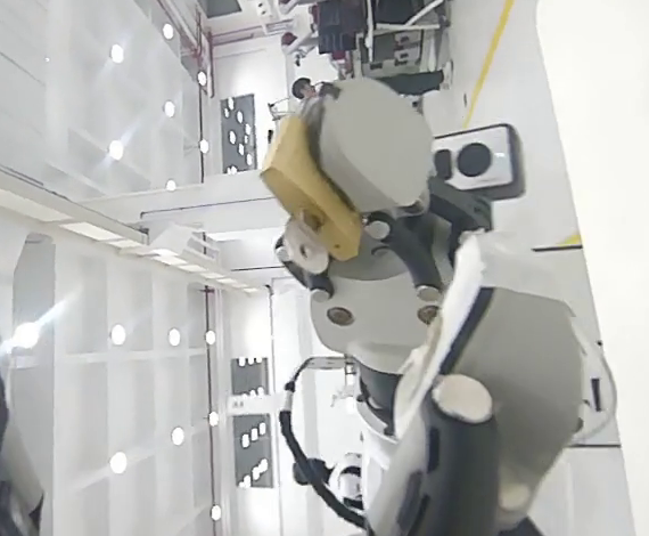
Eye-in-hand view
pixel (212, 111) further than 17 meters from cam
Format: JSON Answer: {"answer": false}
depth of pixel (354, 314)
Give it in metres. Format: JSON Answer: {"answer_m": 0.28}
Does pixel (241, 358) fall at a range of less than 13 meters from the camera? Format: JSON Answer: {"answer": true}
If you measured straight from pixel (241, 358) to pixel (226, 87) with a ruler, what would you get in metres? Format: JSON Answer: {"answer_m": 4.01}
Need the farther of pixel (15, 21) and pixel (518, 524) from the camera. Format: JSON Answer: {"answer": "pixel (15, 21)"}
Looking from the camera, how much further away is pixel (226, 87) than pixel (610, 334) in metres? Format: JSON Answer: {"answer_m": 7.40}
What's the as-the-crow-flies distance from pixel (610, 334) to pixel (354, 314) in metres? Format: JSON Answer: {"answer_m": 0.40}
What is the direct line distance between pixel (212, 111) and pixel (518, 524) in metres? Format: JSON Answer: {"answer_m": 8.29}
